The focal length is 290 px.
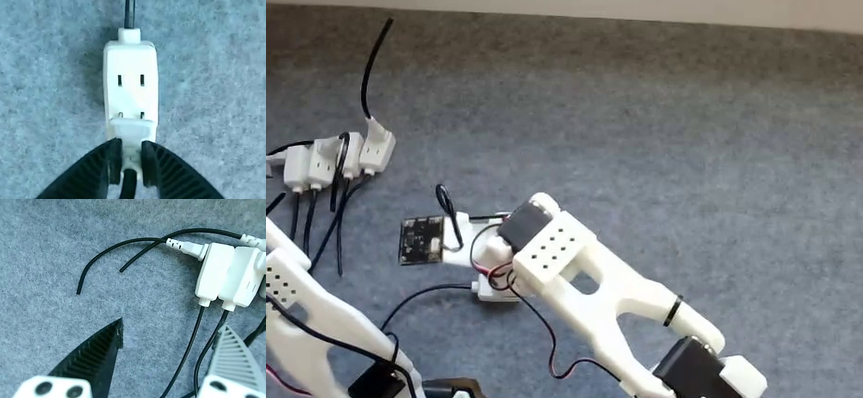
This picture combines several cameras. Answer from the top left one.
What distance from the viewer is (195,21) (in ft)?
0.536

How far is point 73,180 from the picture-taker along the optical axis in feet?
0.327

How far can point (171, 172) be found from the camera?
4.11 inches

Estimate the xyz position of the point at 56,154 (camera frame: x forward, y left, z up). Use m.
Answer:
(0.186, 0.048, -0.035)

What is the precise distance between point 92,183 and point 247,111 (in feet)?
0.412

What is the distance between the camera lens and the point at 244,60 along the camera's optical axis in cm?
17.3

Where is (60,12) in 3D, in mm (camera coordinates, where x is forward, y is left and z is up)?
(158, 39, 47)

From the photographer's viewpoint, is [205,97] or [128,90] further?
[205,97]

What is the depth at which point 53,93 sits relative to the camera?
6.80 inches

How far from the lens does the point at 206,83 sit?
0.177 metres

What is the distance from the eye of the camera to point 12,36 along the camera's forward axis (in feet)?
0.527

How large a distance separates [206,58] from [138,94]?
5.5cm

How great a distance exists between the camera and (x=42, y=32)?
0.161m

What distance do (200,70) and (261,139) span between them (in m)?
0.069

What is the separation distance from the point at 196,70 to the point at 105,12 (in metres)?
0.064

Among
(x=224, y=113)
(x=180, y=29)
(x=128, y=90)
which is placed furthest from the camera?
(x=224, y=113)

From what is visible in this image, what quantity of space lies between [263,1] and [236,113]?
7.2cm

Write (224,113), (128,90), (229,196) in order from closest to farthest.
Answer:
(128,90), (224,113), (229,196)

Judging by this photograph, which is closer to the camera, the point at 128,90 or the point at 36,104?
the point at 128,90

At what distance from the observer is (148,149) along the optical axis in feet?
0.402

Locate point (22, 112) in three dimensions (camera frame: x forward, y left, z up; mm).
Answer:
(175, 65, -8)

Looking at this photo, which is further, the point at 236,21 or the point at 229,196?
the point at 229,196
